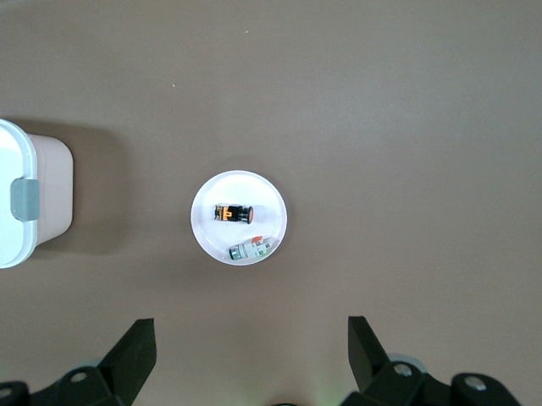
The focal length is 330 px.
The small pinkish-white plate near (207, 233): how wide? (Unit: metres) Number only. 0.187
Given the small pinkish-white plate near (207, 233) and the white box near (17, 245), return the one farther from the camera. small pinkish-white plate
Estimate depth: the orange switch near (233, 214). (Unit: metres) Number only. 0.605
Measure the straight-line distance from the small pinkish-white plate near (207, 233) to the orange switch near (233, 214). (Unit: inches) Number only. 3.2
